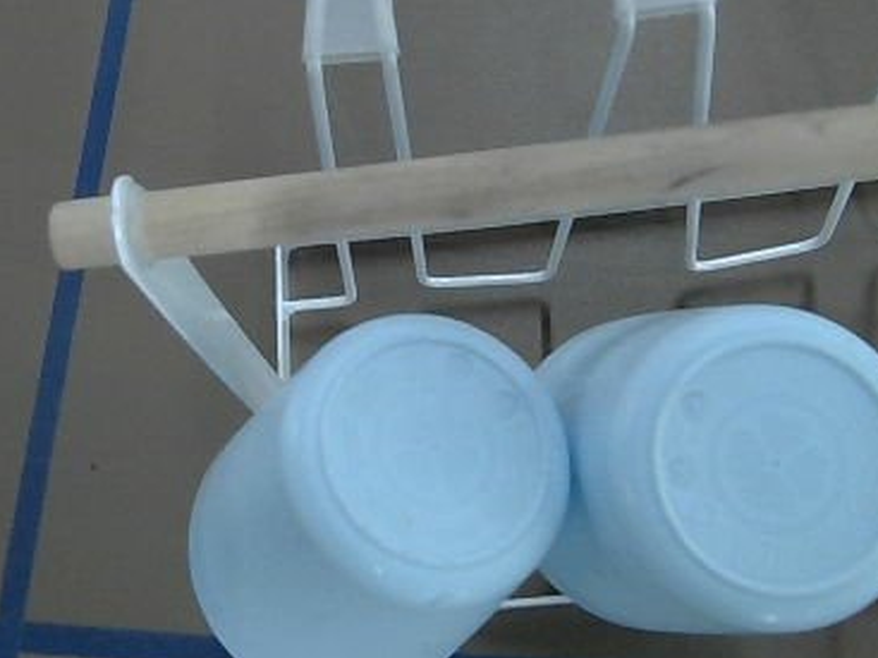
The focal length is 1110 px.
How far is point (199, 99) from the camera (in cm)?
42.2
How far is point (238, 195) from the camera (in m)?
0.209
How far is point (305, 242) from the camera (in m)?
0.210
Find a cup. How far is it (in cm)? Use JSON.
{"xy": [388, 498], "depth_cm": 19.8}
